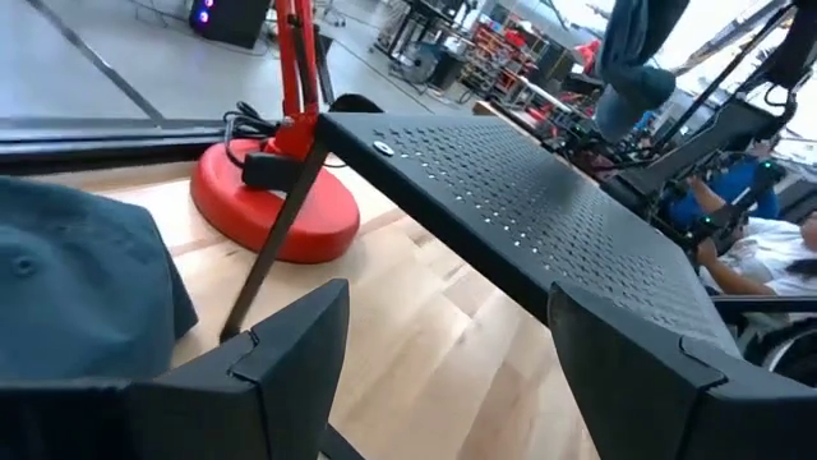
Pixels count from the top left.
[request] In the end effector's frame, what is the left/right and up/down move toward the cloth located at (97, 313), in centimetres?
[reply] Move the gripper 14.4 centimetres left and 3.6 centimetres down.
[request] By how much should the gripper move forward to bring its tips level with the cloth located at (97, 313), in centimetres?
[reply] Something like 5.5 centimetres.
